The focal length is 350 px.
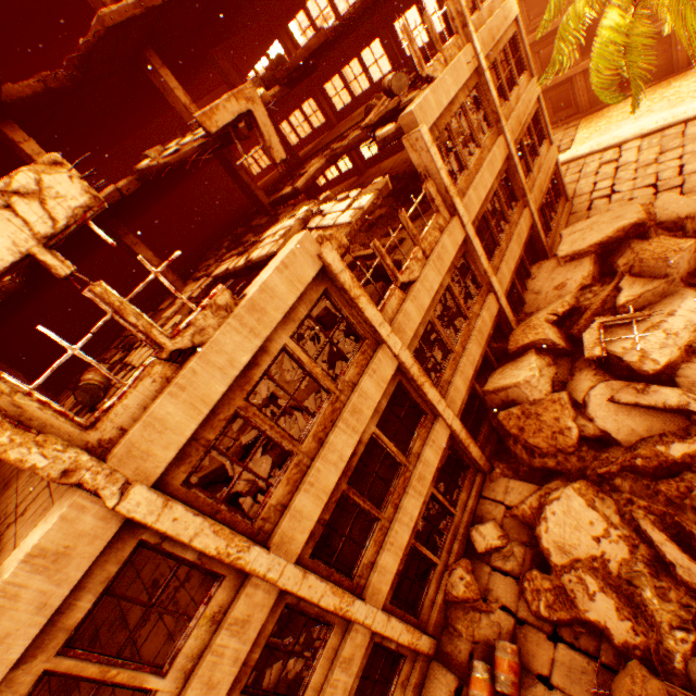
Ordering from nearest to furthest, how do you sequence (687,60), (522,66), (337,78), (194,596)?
(194,596) < (522,66) < (687,60) < (337,78)

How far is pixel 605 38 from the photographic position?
1109 centimetres

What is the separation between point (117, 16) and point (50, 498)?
1153 cm

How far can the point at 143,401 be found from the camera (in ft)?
15.5

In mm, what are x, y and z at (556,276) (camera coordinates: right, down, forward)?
(7990, -2733, 13352)

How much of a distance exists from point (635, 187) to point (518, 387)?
13.8 meters

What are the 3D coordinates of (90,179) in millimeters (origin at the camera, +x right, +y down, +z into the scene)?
(-12137, -7929, 16422)

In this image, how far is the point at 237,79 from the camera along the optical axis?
53.2ft

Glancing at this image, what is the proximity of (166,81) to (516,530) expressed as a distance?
57.9 ft

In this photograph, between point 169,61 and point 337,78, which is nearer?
point 169,61

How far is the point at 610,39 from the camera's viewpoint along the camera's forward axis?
1105 cm

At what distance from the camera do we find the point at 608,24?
1095cm

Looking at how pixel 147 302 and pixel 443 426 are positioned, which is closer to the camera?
pixel 443 426

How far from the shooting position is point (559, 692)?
7.36 metres

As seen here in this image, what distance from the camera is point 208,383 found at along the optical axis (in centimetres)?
520

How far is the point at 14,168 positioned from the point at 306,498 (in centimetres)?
1416

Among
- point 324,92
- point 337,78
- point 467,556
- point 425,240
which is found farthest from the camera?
point 337,78

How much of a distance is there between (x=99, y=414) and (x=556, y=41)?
19.5 m

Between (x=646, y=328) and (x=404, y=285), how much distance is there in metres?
6.85

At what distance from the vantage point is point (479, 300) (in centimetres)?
1134

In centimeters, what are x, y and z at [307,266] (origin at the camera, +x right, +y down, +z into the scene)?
(-76, -151, 648)

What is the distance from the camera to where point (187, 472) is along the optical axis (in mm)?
5102

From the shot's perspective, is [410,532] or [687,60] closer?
[410,532]
